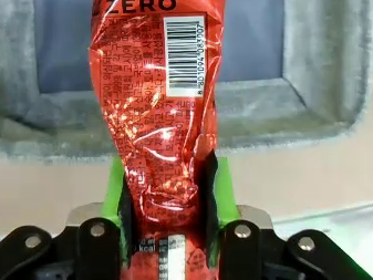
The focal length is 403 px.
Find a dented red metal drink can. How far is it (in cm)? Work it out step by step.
Pixel: (160, 67)
Opposite edges: (106, 120), (216, 125)
Apparent size = sqrt((216 - 106)**2 + (125 - 120)**2) = 110 px
Actual size ~ 3.8 cm
Distance = focal length * actual size / apparent size = 403 * 3.8 / 110 = 13.9 cm
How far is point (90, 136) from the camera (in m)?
0.30
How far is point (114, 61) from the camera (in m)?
0.13
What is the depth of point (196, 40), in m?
0.13
